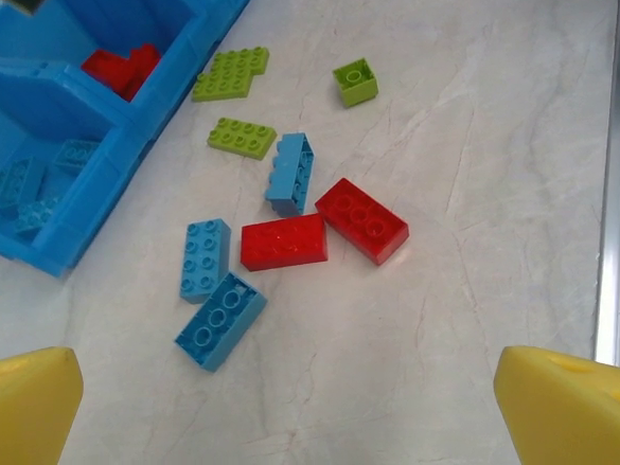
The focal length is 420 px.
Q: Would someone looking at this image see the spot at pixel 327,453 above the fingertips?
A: No
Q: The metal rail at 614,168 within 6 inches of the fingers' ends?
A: No
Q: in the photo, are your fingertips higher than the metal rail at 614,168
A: No
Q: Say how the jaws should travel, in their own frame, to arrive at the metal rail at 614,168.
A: 8.9 inches to the right, then 1.0 inches down, then 7.8 inches forward
